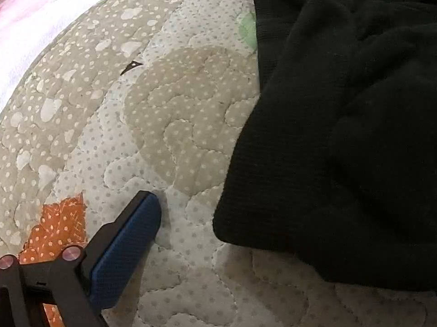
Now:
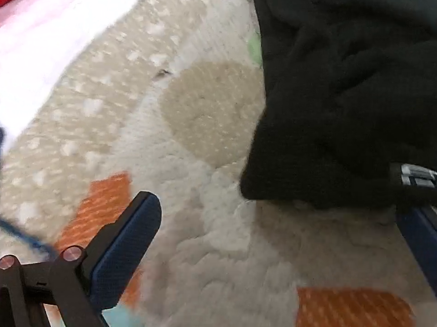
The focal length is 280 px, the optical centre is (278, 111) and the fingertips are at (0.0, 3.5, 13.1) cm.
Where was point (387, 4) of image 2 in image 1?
out of view
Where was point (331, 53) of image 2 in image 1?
[345, 32]
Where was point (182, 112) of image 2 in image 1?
[151, 115]
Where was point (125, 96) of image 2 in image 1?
[87, 96]
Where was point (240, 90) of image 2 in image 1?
[226, 83]
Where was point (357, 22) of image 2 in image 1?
out of view
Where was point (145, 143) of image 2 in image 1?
[104, 158]
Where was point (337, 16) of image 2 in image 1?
out of view
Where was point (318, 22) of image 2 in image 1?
out of view
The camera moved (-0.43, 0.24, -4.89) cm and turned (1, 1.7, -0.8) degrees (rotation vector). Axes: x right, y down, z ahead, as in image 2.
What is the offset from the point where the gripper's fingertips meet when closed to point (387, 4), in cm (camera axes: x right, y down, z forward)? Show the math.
Match in image 1: out of view, so can't triangulate
Depth by eye ≈ 21.5 cm
Right of the camera ≈ 9.4 cm
Down from the camera ≈ -9.3 cm
Offset = (right, down, depth) − fingertips = (9.4, -9.3, 21.5) − (0.0, 3.5, 13.1) = (9.4, -12.8, 8.4) cm
Between the fingers? no
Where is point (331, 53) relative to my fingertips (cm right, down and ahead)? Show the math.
Match in image 1: (345, 32)
Lens distortion: too large to triangulate
Depth by eye ≈ 18.5 cm
Right of the camera ≈ 3.6 cm
Down from the camera ≈ -4.0 cm
Offset = (right, down, depth) − fingertips = (3.6, -4.0, 18.5) − (0.0, 3.5, 13.1) = (3.6, -7.5, 5.4) cm
Between the fingers? no
